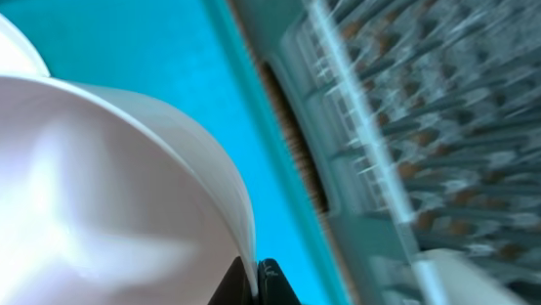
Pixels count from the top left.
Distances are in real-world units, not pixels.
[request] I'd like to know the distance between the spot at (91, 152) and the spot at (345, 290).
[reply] Close to 10 inches.
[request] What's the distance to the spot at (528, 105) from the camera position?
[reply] Close to 15 inches.
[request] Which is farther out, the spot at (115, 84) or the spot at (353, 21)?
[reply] The farther one is the spot at (353, 21).
